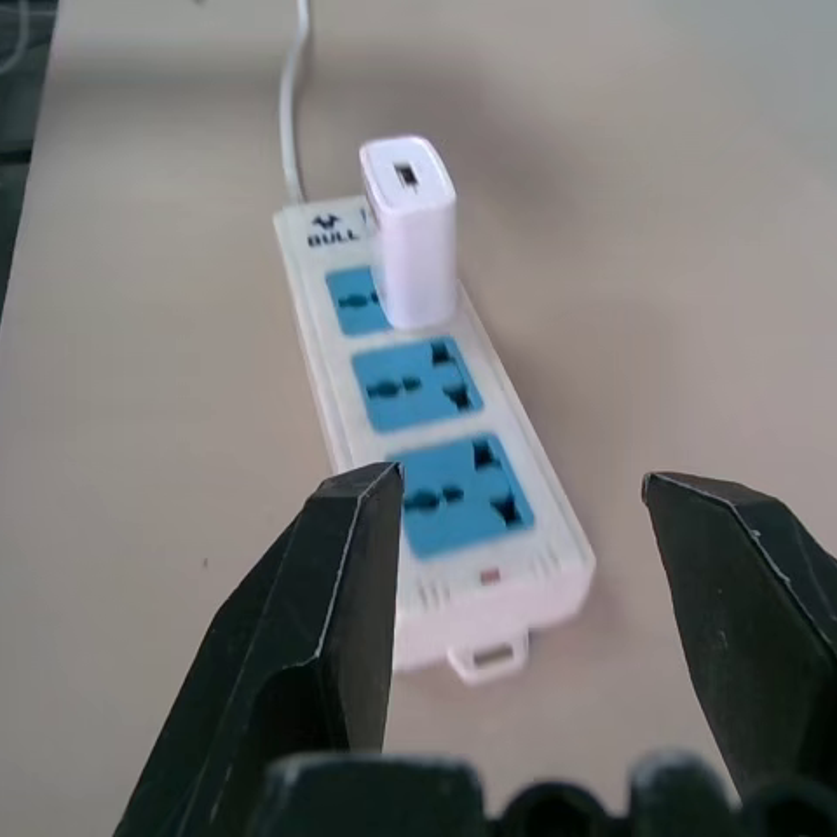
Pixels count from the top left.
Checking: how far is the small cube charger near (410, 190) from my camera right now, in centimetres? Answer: 19.6
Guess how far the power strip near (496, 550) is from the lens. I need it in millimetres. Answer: 170
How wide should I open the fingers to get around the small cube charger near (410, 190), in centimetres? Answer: 2.4
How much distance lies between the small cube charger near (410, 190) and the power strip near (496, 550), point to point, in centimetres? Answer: 10.3
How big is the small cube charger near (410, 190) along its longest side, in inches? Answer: 2.3
